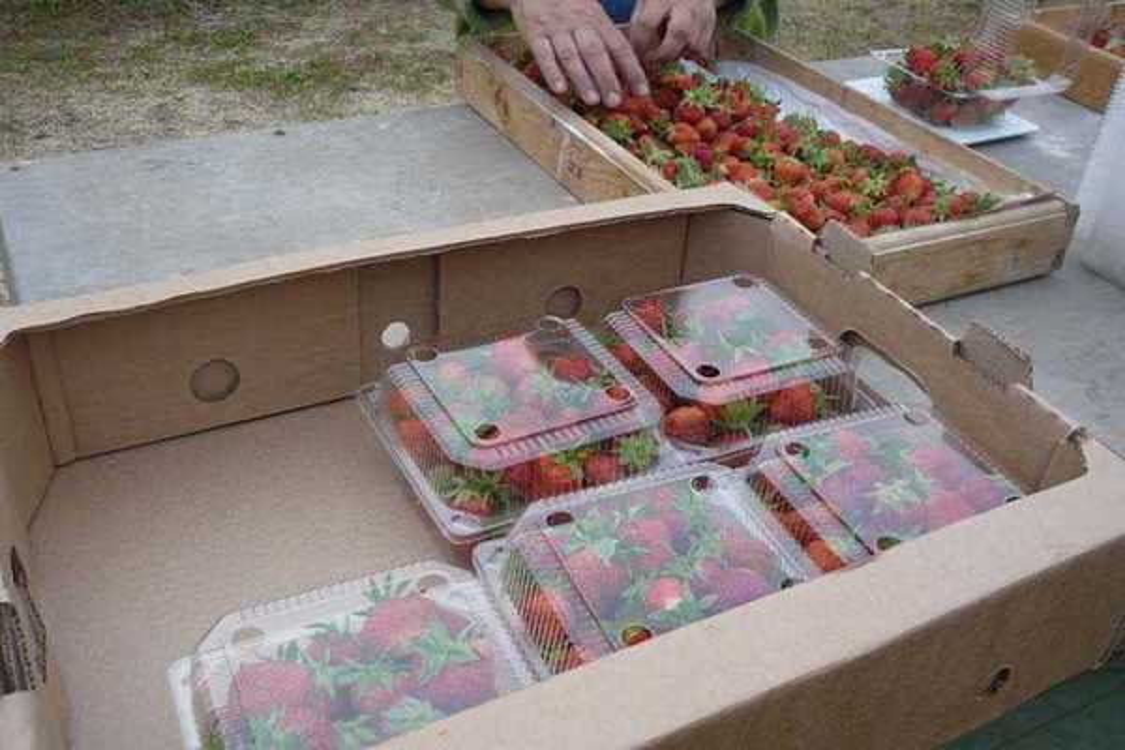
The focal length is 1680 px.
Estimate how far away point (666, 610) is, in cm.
89.6
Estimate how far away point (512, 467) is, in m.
0.971
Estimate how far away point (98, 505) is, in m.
0.983
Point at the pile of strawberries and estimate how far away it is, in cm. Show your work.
Pixel: (777, 154)
Edge pixels: (529, 75), (990, 207)
Apparent size = sqrt((990 - 529)^2 + (207 - 75)^2) = 480 px
Actual size: about 38.9 cm
Distance from the camera = focal length * actual size / apparent size = 1680 * 38.9 / 480 = 136.2 cm
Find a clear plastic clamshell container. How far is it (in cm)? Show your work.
Pixel: (634, 565)
Edge pixels: (495, 599), (780, 531)
Apparent size = sqrt((780 - 495)^2 + (599 - 531)^2) = 293 px
Actual size: about 16.1 cm
Distance from the camera = focal length * actual size / apparent size = 1680 * 16.1 / 293 = 92.3 cm
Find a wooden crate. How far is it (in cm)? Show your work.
Pixel: (884, 254)
Edge pixels: (462, 90), (1064, 248)
Apparent size = sqrt((1064 - 462)^2 + (248 - 90)^2) = 622 px
Actual size: about 47.3 cm
Distance from the camera = focal length * actual size / apparent size = 1680 * 47.3 / 622 = 127.8 cm
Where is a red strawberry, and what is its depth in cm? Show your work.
Pixel: (272, 687)
Edge pixels: (239, 690), (314, 681)
Apparent size = sqrt((314 - 239)^2 + (690 - 681)^2) = 76 px
Actual size: about 3.9 cm
Distance from the camera = focal length * actual size / apparent size = 1680 * 3.9 / 76 = 86.2 cm
